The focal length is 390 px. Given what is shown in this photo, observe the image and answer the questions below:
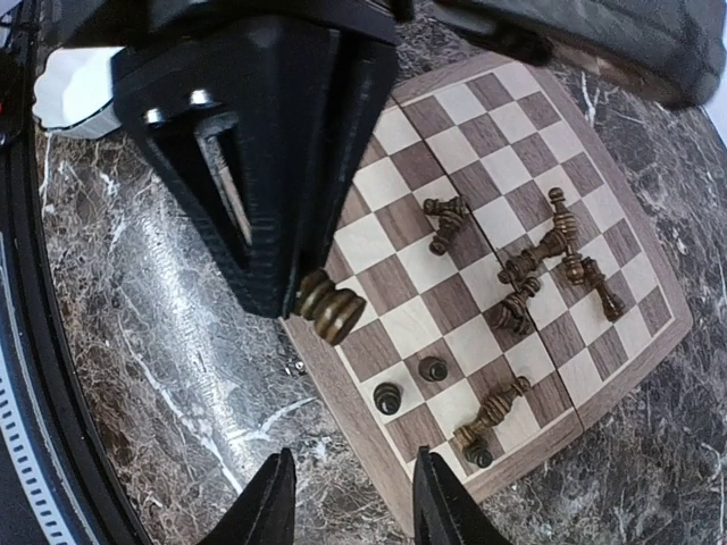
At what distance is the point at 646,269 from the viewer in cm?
24.6

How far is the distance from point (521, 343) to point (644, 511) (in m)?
0.226

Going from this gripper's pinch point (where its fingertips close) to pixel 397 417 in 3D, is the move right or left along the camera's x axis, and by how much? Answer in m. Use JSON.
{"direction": "right", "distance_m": 0.027}

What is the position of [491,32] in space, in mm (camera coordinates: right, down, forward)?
(26, -45, 60)

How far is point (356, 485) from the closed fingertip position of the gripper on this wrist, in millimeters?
182

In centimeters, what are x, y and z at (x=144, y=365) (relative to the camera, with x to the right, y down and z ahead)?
(-15.7, 6.9, 26.0)

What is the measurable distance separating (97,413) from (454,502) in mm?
300

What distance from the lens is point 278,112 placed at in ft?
0.236

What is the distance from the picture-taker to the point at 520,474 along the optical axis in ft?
0.731

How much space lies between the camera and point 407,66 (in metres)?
0.300

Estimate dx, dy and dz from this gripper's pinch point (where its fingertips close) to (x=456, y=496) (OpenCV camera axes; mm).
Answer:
(21, -5, -24)

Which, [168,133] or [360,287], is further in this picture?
[360,287]

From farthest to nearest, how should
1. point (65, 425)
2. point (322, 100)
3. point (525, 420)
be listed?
point (65, 425) > point (525, 420) > point (322, 100)

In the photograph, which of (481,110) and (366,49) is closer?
(366,49)

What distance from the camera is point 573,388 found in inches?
9.11

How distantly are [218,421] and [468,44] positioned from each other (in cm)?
37.9

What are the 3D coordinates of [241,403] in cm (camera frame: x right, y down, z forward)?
(-7.8, 9.2, 25.7)

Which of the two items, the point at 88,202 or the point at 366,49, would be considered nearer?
the point at 366,49

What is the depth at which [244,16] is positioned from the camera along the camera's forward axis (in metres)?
0.061

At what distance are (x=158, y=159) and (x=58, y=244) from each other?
27.3cm

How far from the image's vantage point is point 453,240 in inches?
9.78

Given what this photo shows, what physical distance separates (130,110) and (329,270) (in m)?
0.170

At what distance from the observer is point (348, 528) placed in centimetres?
24.1

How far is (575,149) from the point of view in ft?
0.858

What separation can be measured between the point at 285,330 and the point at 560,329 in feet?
0.604

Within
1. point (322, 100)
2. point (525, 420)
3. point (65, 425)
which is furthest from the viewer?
point (65, 425)

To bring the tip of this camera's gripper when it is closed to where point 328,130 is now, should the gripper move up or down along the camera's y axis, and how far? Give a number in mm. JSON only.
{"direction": "up", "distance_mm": 88}
